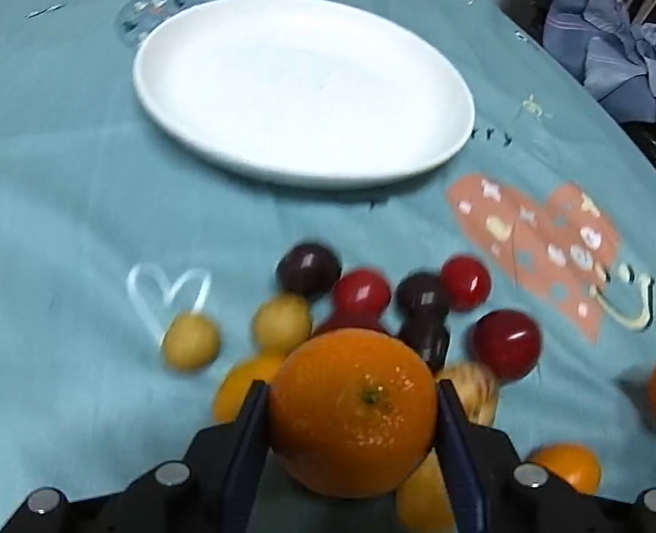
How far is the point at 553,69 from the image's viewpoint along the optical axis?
0.461 metres

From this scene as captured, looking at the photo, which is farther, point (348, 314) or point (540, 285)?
point (540, 285)

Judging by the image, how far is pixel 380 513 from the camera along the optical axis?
0.565 ft

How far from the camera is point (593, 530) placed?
0.190ft

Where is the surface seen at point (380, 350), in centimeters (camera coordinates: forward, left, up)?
(10.4, -1.2, -2.0)

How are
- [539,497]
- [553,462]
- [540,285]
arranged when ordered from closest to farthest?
[539,497], [553,462], [540,285]

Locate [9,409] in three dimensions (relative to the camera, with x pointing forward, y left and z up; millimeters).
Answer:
(159, 148, -64)

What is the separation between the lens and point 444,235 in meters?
0.270

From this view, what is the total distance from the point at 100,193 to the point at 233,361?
0.130 meters

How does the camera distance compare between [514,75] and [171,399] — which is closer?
[171,399]

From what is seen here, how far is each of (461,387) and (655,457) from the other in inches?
6.40

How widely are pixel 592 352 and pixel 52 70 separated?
45.0 centimetres

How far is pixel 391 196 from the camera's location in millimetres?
280

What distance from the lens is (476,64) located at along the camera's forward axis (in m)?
0.414

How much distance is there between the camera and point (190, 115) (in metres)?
0.277

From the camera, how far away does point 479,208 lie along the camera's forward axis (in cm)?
29.3

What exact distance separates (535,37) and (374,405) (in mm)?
1249

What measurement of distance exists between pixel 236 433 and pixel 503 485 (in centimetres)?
5.4

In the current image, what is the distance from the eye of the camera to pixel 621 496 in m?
0.189

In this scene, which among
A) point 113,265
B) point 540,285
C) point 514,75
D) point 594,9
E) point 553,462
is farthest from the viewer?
point 594,9

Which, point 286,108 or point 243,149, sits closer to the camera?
point 243,149

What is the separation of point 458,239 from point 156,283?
179mm

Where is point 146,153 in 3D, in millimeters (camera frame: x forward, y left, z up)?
(260, 115, 72)
